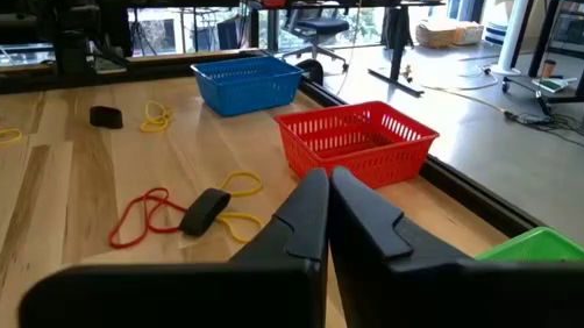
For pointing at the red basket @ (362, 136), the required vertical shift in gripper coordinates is down.
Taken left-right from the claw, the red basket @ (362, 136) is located 8 cm to the right.
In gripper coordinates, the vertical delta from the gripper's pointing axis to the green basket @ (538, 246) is 12 cm down.
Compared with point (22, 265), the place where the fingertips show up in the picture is higher.
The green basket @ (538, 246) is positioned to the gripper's right.
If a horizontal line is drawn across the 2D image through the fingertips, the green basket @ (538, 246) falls below it.
